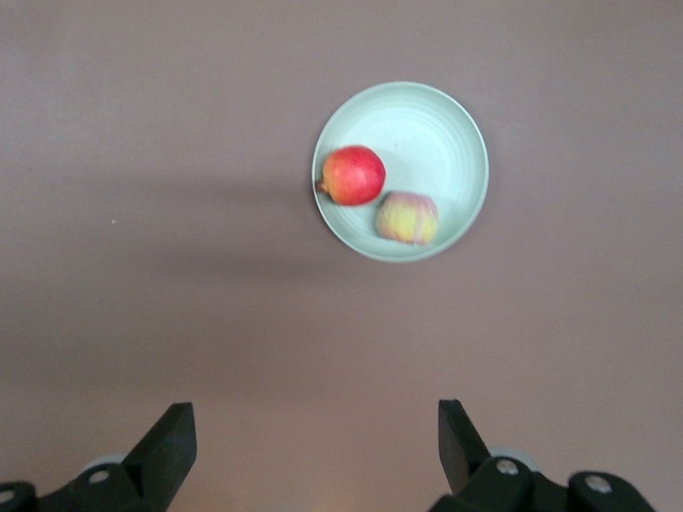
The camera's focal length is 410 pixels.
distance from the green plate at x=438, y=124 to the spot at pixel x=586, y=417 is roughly 0.495 m
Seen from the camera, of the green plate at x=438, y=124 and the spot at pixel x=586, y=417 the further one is the spot at pixel x=586, y=417.
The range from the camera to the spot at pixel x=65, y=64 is 0.526 m.
